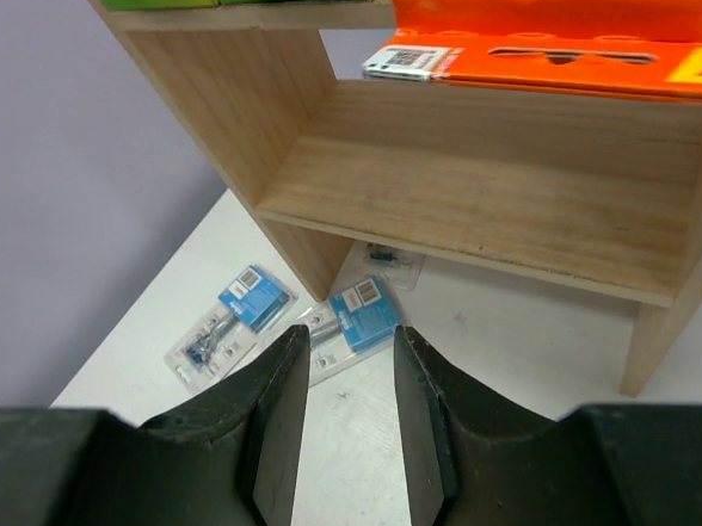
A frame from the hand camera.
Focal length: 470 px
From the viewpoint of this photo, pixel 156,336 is 0.71 m away.
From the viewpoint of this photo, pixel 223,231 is 0.79 m away.
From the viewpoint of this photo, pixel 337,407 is 0.57 m away.
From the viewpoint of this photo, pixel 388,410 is 0.55 m away.
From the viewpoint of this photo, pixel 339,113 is 0.52 m away.
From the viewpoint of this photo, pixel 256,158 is 0.47 m away.
